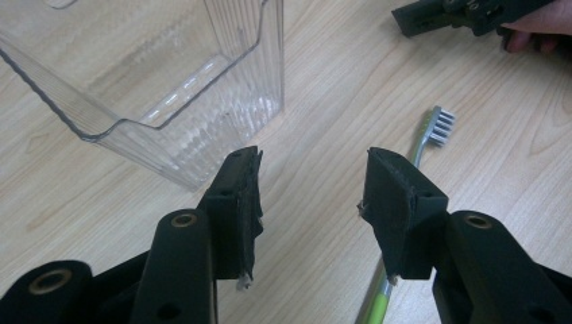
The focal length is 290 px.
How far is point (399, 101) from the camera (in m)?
0.22
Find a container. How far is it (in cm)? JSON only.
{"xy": [155, 73], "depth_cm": 21.7}
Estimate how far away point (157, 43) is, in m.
0.20
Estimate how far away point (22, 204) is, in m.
0.21
